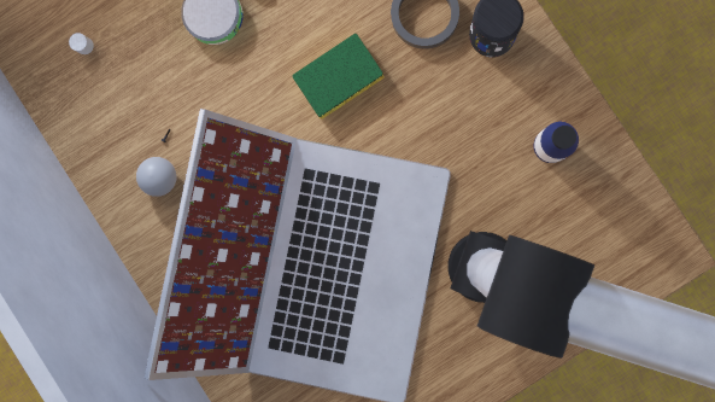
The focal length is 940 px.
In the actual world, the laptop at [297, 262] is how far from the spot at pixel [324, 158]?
0.15 m
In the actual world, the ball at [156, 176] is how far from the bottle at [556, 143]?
0.55 m
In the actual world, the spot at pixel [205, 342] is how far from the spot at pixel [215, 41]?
0.43 m
